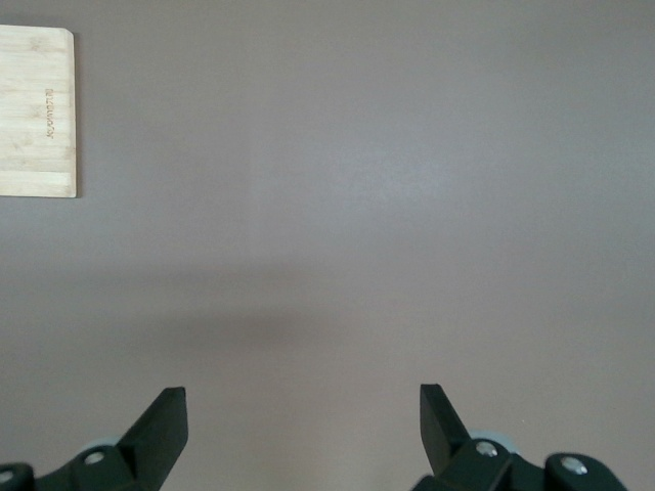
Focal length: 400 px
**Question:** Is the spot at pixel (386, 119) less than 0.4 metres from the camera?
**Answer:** No.

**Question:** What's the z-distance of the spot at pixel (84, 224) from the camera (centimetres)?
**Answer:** Approx. 59.9 centimetres.

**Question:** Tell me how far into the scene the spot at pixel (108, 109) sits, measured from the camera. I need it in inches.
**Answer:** Approx. 23.0 inches.

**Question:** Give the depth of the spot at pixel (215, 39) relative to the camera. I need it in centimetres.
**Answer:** Approx. 57.5 centimetres.

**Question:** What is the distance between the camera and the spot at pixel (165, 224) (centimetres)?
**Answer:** Approx. 60.0 centimetres.

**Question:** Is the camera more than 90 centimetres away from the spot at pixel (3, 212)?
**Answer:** No.

